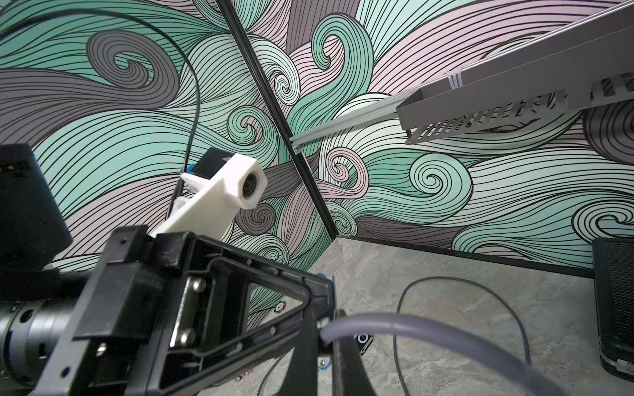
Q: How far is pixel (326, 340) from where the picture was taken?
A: 3.1 in
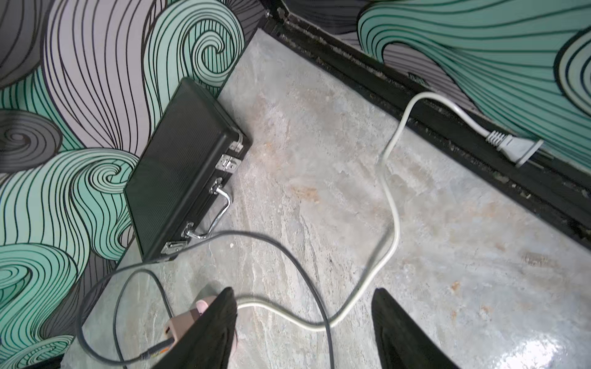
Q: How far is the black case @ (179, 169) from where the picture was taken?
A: 15.2 in
